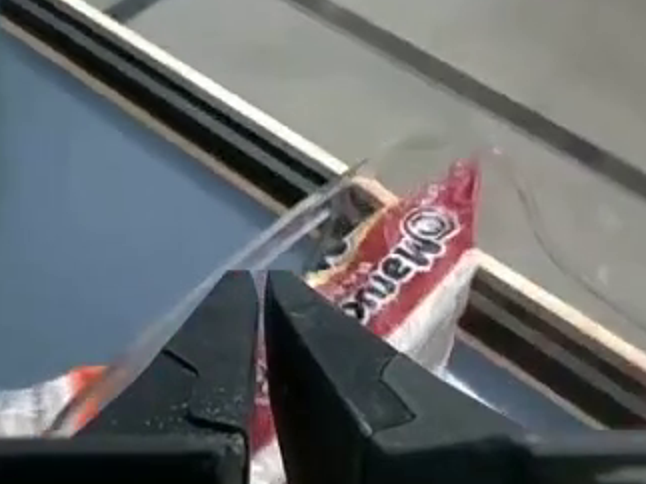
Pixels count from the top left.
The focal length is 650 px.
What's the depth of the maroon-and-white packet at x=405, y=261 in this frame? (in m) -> 0.175 m
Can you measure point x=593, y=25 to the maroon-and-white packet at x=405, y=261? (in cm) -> 188.5 cm
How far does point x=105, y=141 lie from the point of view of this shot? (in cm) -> 31.7 cm
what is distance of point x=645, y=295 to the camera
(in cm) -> 138.7 cm
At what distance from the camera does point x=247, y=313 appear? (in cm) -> 8.7 cm
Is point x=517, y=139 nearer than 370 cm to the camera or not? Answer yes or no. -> Yes
